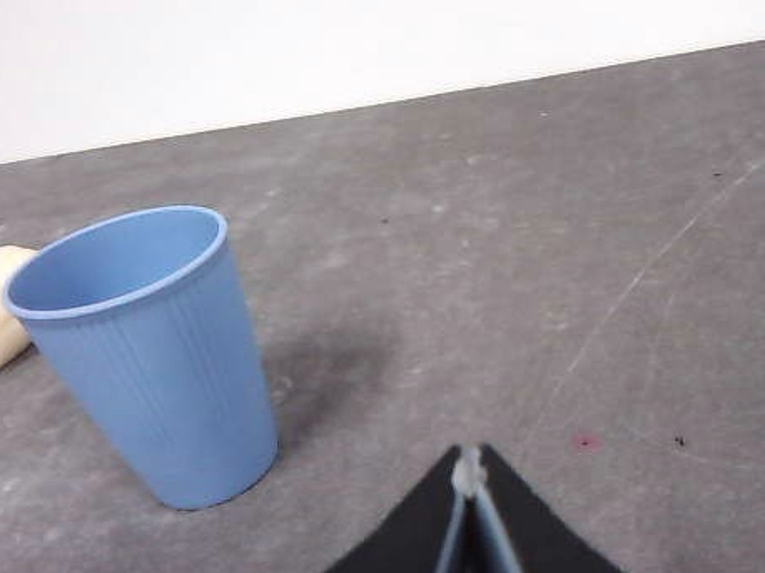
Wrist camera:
the cup longest dimension (cm) = 12.0
